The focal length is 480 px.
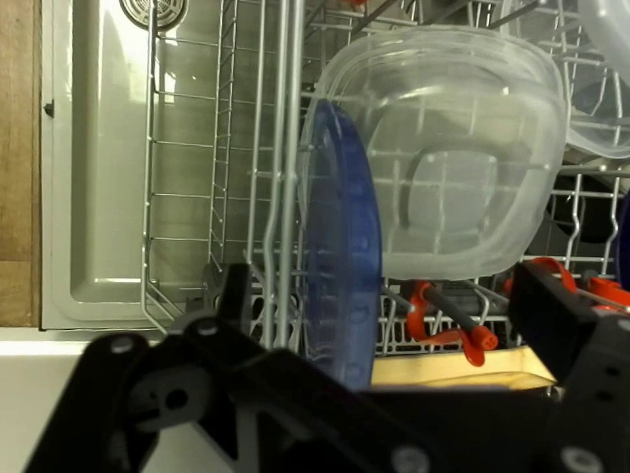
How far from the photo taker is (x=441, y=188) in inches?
11.68

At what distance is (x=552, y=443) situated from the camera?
0.074m

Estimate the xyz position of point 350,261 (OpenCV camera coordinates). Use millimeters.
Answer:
(12, 9, 167)

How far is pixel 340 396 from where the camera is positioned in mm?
86

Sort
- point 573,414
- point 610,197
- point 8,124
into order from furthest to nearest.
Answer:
point 8,124 > point 610,197 > point 573,414

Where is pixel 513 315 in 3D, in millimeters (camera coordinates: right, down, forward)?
(66, 26, 163)

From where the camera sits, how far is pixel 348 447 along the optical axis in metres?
0.072

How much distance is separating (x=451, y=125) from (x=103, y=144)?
492 mm

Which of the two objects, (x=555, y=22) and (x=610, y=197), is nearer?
(x=555, y=22)

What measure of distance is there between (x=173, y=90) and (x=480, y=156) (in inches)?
17.47

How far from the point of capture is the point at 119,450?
0.259 feet

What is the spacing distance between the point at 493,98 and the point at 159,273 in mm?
504

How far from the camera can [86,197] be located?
0.624 metres

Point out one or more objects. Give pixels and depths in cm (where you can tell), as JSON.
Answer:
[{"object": "clear tub", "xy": [455, 198]}, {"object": "lid", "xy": [339, 243], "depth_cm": 17.6}, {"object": "rack", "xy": [292, 132], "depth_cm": 19.7}]

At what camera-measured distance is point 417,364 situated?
1.257 ft

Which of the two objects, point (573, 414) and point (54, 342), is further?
point (54, 342)

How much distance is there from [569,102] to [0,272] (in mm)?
829

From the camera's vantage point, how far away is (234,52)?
0.609m
